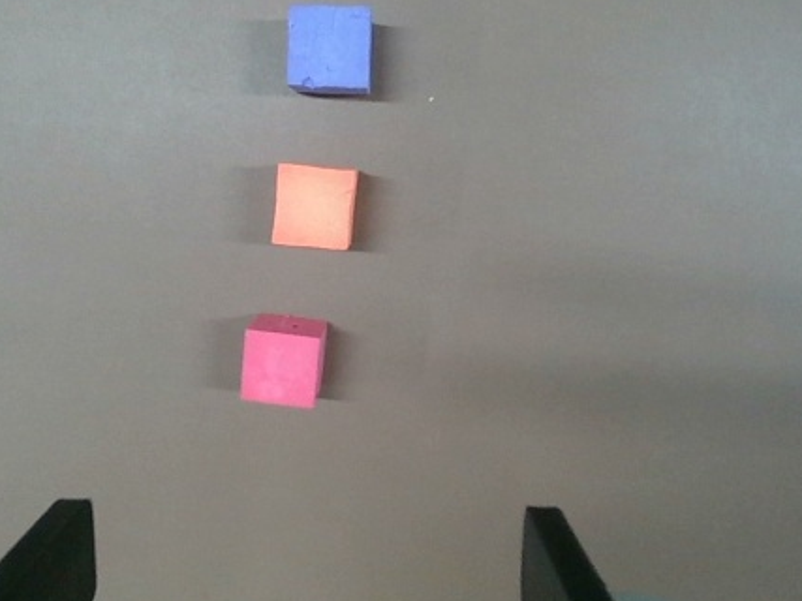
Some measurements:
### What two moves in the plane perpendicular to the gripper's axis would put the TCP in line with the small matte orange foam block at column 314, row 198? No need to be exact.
left 2 centimetres, up 8 centimetres

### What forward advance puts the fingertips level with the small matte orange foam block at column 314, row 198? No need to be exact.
40 centimetres

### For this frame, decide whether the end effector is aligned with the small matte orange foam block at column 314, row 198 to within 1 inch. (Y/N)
N

